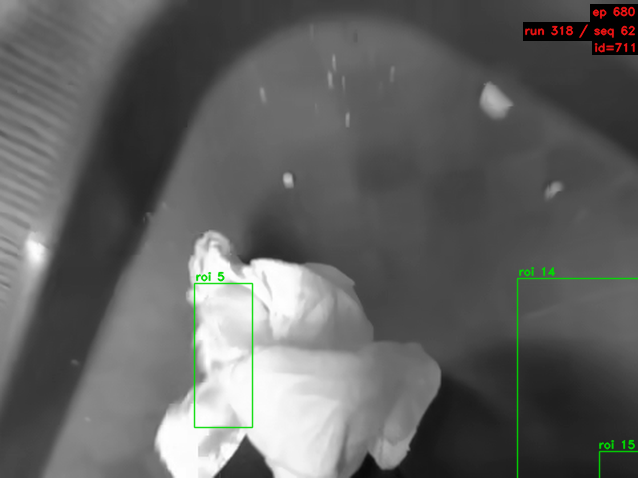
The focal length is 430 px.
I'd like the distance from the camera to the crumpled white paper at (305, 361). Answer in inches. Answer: 3
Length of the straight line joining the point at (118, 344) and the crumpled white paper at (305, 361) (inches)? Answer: 2
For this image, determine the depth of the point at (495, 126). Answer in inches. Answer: 3
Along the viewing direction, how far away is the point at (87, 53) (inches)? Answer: 3
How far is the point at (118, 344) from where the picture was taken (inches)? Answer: 4
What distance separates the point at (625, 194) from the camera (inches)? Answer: 4
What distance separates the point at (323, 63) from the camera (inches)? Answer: 3
